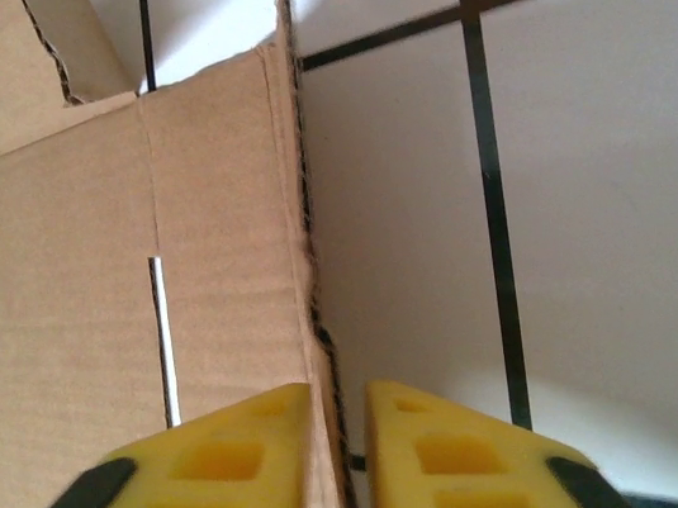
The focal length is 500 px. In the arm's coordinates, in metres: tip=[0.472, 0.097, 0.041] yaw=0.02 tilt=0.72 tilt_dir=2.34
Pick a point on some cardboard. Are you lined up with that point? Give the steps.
Cardboard: at (63, 179)
Spot straight below the gripper: (399, 374)
Gap right in the picture ≈ -0.130 m
Gap up in the picture ≈ 0.057 m
Picture right, in the arm's axes = (cos(yaw), sin(yaw)) = (cos(0.02), sin(0.02)) = (1.000, 0.020)
Picture up, in the arm's axes = (-sin(yaw), cos(yaw)) = (-0.020, 1.000)
Move = gap right × picture right + gap up × picture up = -0.130 × (1.000, 0.020) + 0.057 × (-0.020, 1.000) = (-0.131, 0.054) m
Goal = tip + move = (0.472, 0.097) + (-0.131, 0.054) = (0.341, 0.151) m
Distance to move = √((-0.131)² + 0.054²) = 0.142 m
Lined up (within 0.02 m)? 0.142 ≥ 0.02, so no
